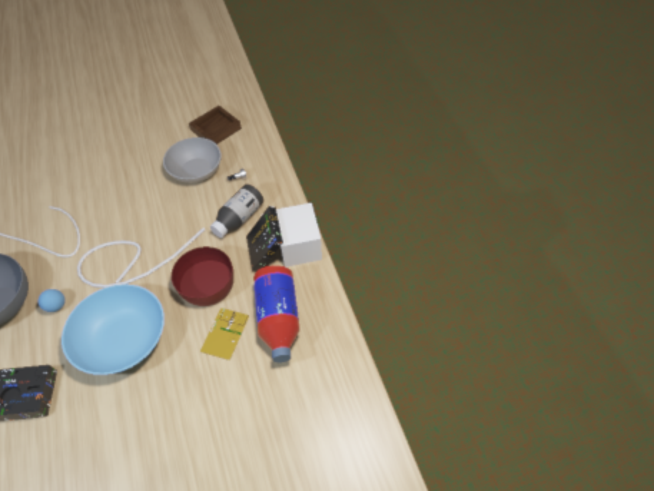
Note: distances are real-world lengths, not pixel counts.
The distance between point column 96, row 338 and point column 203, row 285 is 19.2 centimeters.
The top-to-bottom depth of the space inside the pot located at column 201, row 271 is 3.8 centimeters.
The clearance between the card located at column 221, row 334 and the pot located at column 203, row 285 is 1.1 centimeters.
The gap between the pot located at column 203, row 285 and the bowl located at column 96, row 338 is 3.2 centimeters.
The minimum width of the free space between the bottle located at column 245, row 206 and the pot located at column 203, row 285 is 4.0 centimeters.
